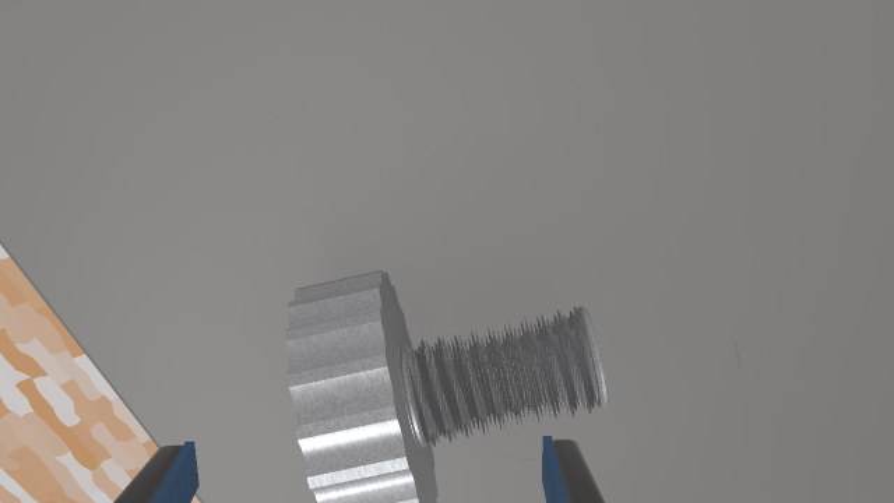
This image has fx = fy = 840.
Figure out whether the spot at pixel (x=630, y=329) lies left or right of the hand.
right
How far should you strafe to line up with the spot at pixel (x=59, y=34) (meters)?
0.056 to the left
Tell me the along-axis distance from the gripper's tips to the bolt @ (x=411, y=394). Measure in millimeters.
35
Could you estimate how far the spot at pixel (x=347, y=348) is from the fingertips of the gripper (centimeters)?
3.0
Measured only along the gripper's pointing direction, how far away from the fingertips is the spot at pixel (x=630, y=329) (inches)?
2.8
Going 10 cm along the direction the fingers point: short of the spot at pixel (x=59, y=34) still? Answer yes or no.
No
